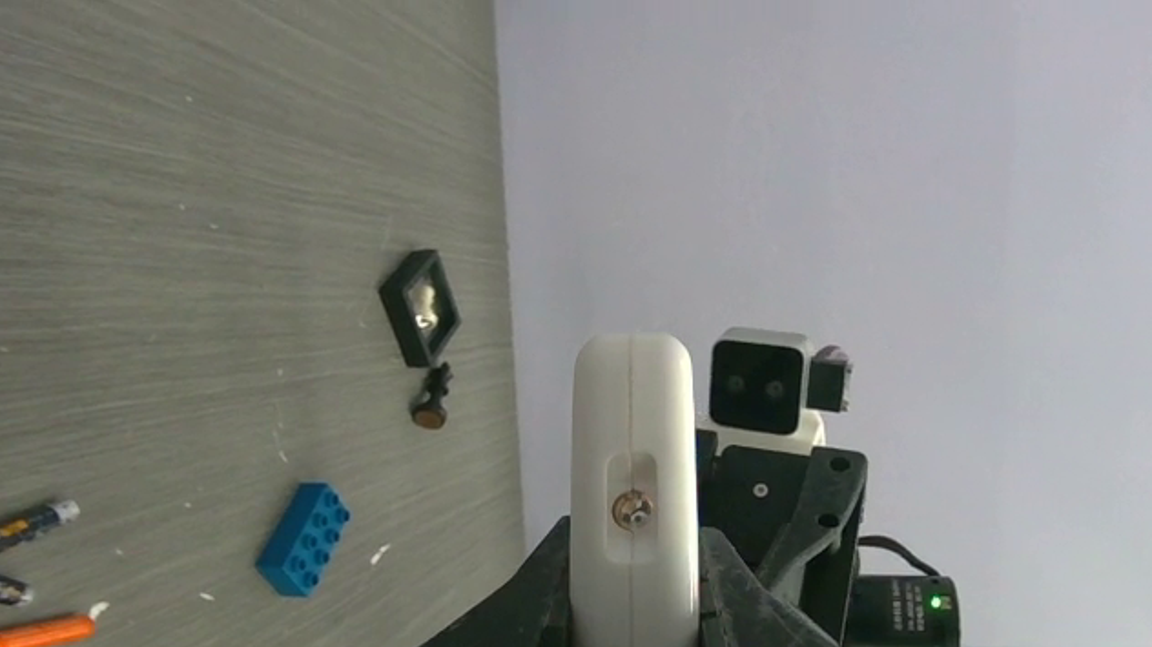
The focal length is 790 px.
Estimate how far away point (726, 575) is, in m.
0.113
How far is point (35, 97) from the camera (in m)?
0.327
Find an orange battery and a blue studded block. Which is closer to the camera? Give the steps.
Orange battery: pixel (39, 635), depth ~ 31.7 cm
Blue studded block: pixel (298, 553), depth ~ 46.1 cm
Comparison: 31.7 < 46.1
Closer: orange battery
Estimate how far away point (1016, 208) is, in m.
0.749
